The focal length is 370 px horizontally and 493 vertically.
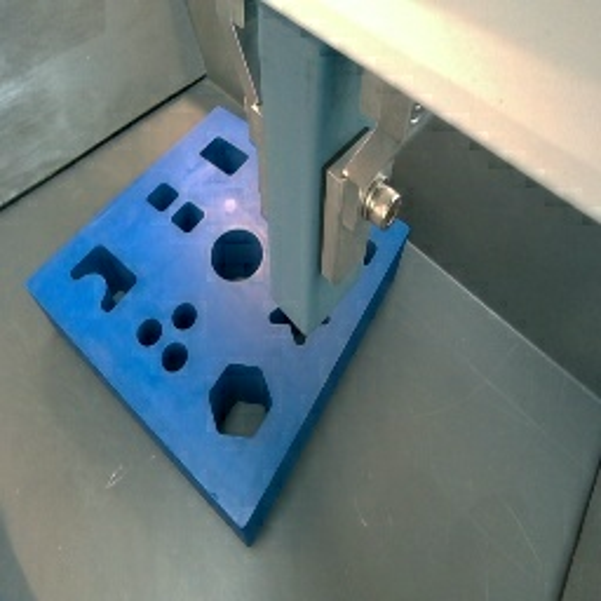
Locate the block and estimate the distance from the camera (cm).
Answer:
(296, 273), 14.7 cm

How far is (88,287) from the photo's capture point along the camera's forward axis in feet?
0.940

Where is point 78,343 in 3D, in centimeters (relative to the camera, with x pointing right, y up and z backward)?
(-15.6, -2.4, -26.5)

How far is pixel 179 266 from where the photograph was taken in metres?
0.298

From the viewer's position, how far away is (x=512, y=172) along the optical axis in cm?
28.4

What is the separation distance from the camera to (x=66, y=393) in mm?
301

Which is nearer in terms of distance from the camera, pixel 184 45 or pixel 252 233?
pixel 252 233

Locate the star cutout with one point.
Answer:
(292, 322)

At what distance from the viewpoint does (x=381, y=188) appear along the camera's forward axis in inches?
4.43

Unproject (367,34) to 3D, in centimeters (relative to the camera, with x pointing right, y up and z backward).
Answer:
(1.4, 3.9, -7.1)

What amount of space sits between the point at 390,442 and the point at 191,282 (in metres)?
0.185

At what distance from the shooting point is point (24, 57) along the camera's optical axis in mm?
396

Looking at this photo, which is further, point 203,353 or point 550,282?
point 550,282

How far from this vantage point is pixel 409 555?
0.255m

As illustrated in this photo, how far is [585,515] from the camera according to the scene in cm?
26.9

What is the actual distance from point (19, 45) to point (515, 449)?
568 mm

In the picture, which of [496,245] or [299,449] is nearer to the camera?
[299,449]

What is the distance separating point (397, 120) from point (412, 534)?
0.237 m

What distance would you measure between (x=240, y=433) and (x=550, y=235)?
0.268 meters
